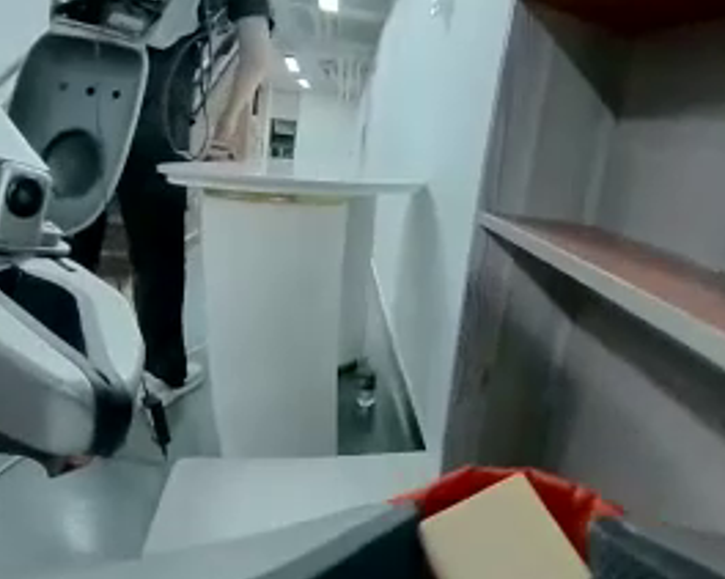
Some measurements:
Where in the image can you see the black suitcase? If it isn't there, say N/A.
N/A
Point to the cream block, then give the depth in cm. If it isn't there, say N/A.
(503, 555), 8 cm
